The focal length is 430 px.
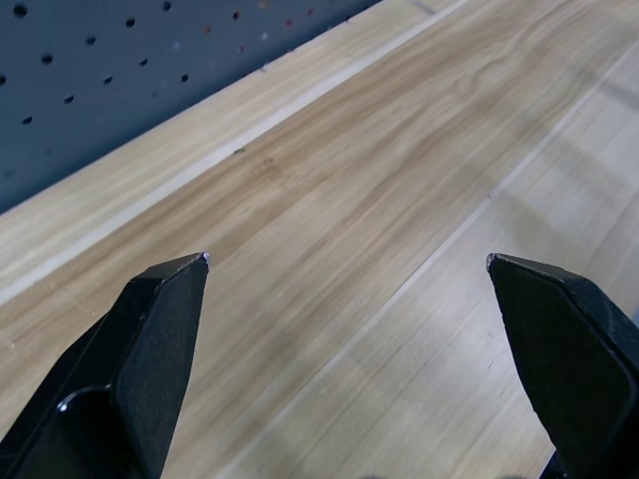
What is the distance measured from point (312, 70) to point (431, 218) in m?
0.156

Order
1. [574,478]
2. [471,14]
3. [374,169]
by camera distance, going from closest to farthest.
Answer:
[574,478]
[374,169]
[471,14]

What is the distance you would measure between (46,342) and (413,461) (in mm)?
196

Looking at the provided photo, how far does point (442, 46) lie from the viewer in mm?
368

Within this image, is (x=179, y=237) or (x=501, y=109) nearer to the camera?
(x=179, y=237)

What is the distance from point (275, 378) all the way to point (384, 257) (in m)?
0.097

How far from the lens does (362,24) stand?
37.5 cm

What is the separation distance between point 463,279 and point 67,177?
25.7cm

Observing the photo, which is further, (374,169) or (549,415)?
(374,169)

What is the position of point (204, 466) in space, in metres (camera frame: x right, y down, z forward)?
(-0.055, 0.108, 0.197)

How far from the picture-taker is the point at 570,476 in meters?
0.073

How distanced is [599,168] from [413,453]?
25.4cm

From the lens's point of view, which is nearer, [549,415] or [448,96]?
[549,415]

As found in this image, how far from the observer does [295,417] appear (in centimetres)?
21.2

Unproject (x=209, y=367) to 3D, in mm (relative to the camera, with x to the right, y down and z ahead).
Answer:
(-58, 67, 220)

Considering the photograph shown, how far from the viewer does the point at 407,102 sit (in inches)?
12.95

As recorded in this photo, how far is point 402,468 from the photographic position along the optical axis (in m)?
0.205

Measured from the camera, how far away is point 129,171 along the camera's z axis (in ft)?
0.893

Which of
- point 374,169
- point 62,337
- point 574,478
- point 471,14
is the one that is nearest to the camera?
point 574,478

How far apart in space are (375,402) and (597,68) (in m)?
0.356

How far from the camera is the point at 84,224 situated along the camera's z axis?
25.0 centimetres

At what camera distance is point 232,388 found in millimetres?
216

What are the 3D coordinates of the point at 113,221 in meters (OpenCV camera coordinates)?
(-0.124, -0.011, 0.253)
